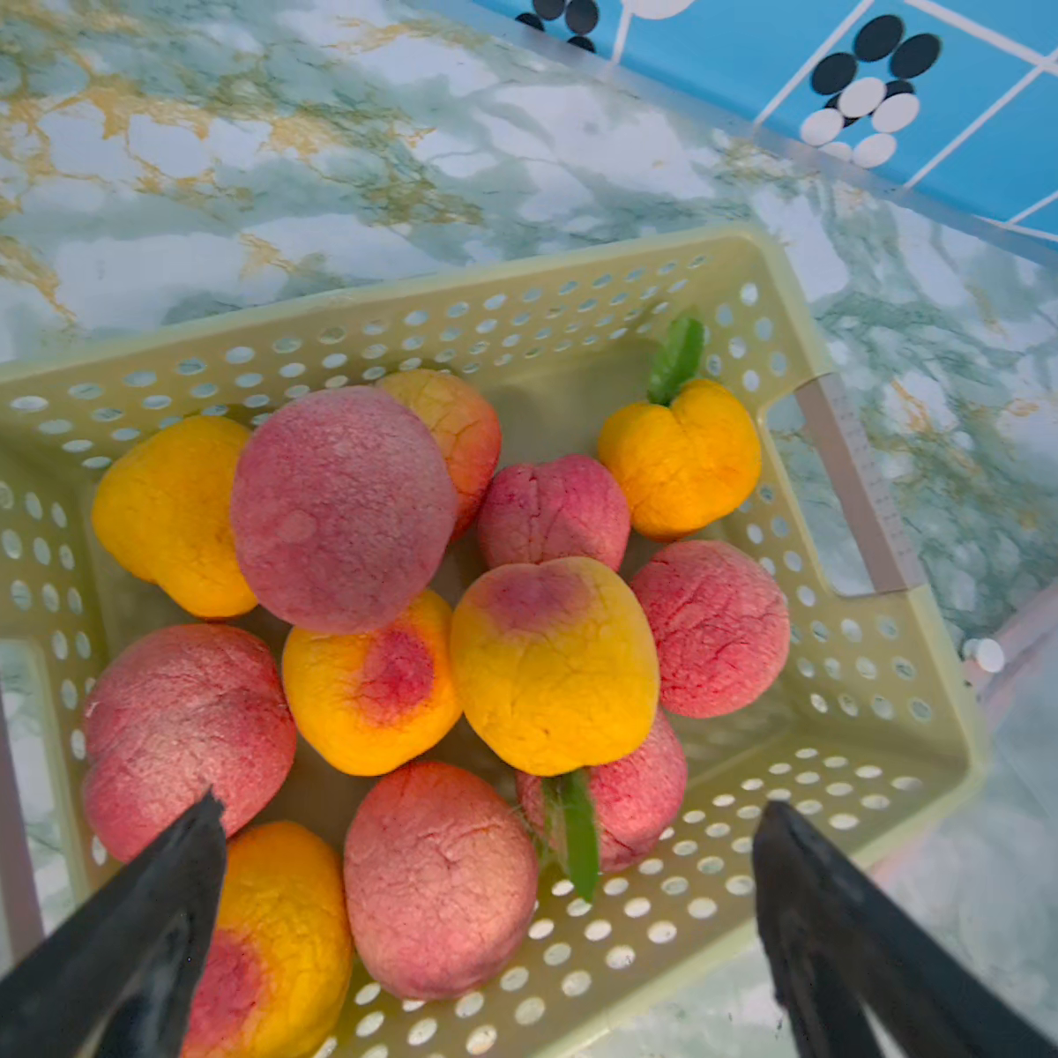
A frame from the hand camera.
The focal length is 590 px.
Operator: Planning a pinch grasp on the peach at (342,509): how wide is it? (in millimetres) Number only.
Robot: 66
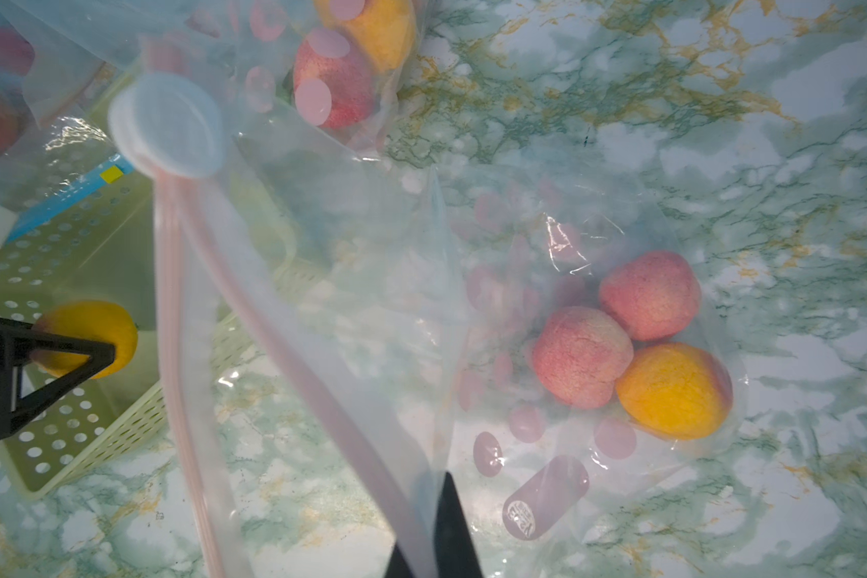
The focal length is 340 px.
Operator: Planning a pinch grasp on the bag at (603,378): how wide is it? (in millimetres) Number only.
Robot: 215
